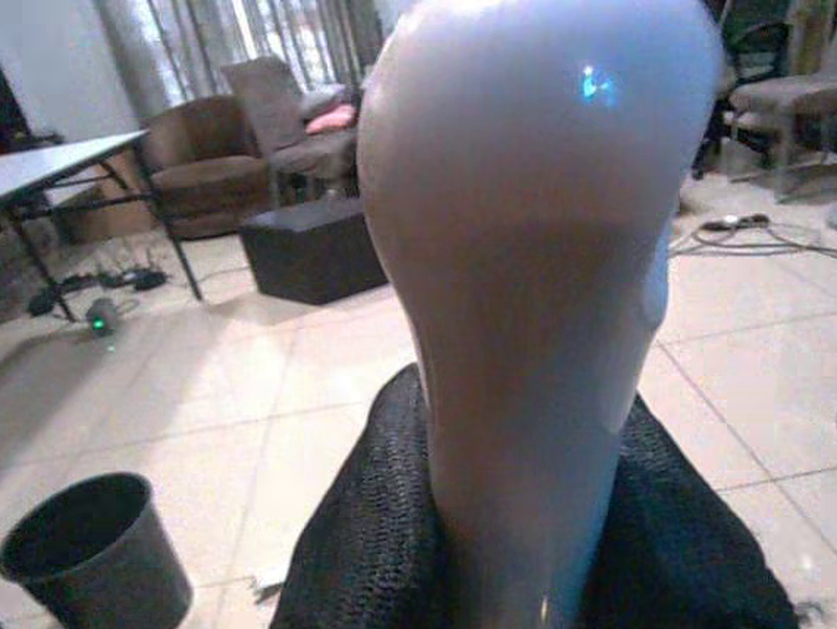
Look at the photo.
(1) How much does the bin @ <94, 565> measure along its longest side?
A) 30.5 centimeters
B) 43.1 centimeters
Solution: A
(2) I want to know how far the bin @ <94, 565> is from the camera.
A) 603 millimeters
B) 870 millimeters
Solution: B
